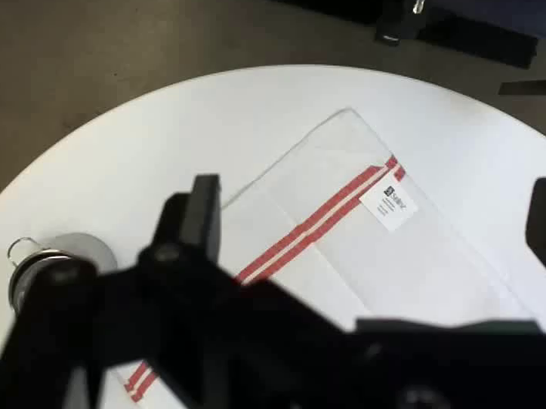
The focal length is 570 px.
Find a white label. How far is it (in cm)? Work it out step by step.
Pixel: (386, 199)
Edge pixels: (374, 185), (406, 219)
Apparent span = √((406 - 374)² + (219 - 185)²) = 47 px
Physical span ≈ 5.1 cm
Depth = focal length · physical span / apparent span = 570 · 5.1 / 47 = 61.9 cm
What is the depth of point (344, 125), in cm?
60.6
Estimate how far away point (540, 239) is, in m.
0.155
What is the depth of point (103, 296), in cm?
10.3
